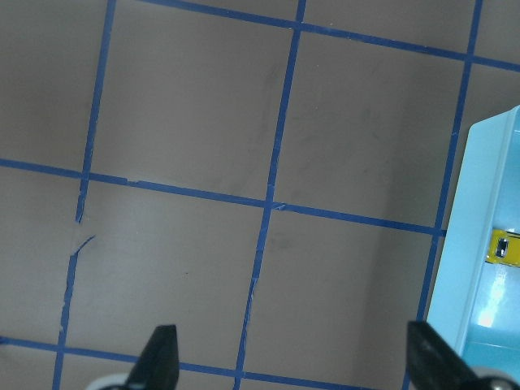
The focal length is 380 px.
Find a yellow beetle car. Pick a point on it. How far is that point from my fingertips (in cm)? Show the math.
Where the fingertips would meet: at (290, 333), depth: about 16.0 cm
Yellow beetle car: at (504, 245), depth: about 49.1 cm
Ahead = object depth - fingertip depth = 49.1 - 16.0 = 33.1 cm
Right of the fingertips: about 30.4 cm
Down from the fingertips: about 1.0 cm
Total distance = sqrt(ahead^2 + right^2 + down^2) = sqrt(33.1^2 + 30.4^2 + 1.0^2) = 45.0 cm
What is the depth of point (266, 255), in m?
0.515
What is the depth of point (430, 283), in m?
0.526
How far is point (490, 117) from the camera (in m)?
0.512
